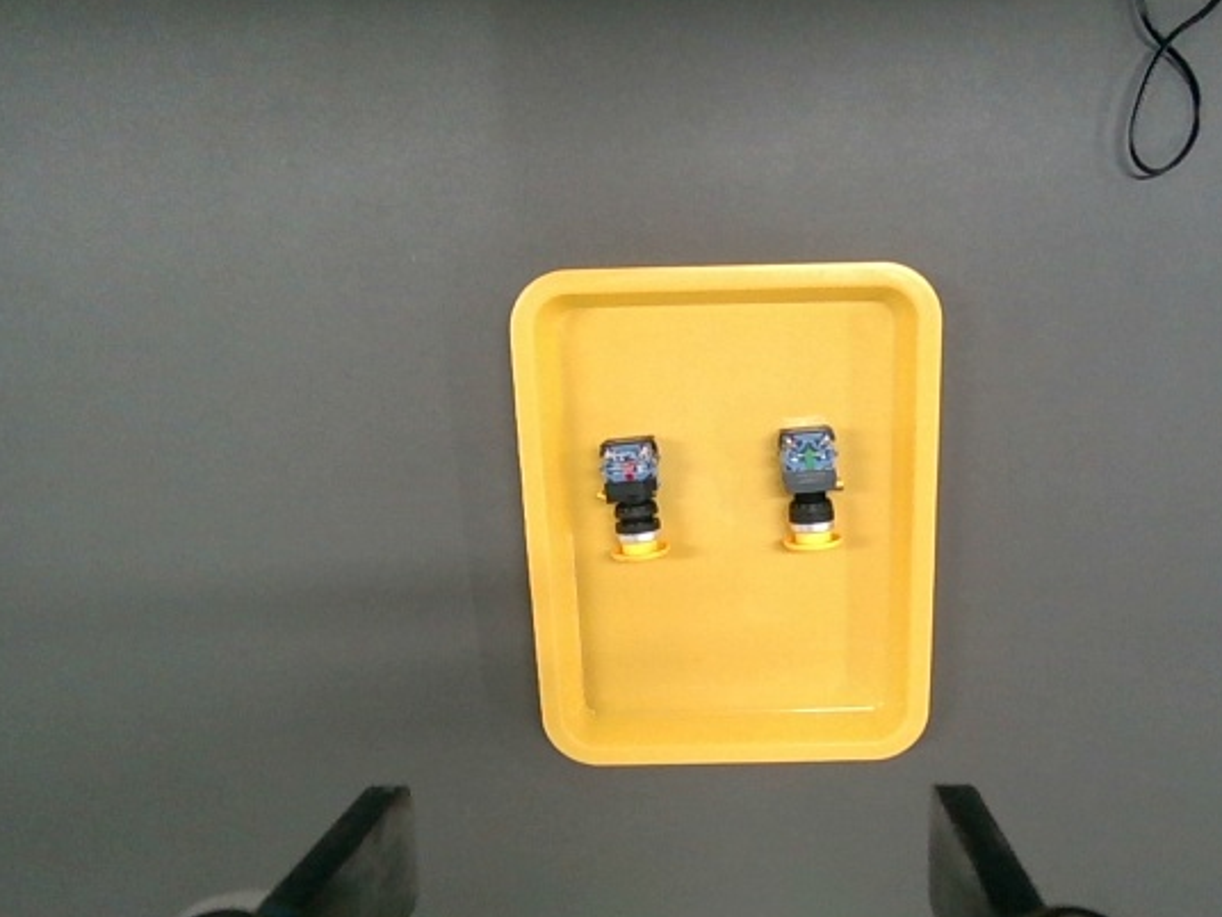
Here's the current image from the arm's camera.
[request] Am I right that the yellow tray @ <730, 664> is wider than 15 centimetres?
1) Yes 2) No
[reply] 1) Yes
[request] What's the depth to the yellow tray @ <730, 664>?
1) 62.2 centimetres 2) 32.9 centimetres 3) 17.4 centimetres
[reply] 1) 62.2 centimetres
